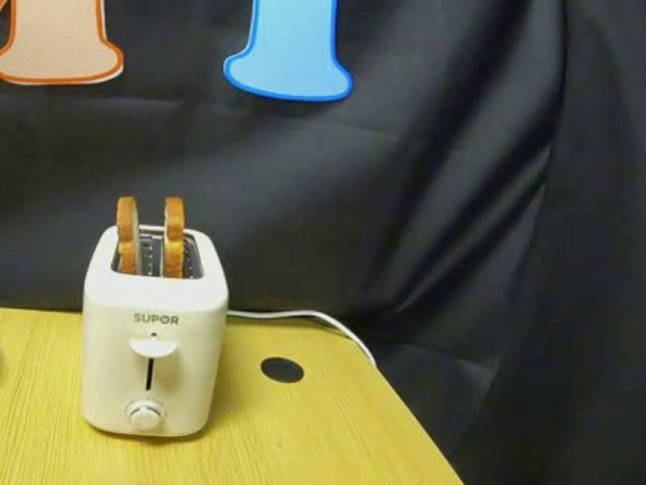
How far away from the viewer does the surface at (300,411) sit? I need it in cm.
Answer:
roughly 49cm
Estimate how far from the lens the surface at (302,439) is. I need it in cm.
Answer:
roughly 45cm
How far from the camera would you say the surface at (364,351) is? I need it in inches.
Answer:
roughly 26in
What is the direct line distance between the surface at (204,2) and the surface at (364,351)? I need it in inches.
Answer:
roughly 22in
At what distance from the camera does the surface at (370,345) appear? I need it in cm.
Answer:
roughly 74cm
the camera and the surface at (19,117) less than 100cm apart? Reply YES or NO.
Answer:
YES
